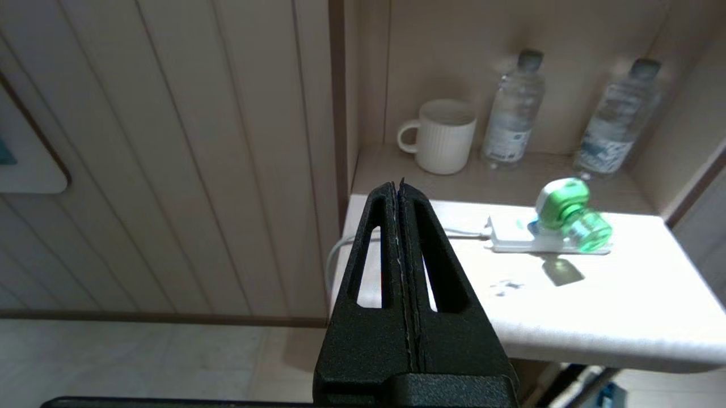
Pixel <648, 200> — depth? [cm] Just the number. 56.9
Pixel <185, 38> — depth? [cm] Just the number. 60.6
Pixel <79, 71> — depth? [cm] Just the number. 66.0
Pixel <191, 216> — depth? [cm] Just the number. 89.4
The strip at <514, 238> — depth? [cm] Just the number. 48.1
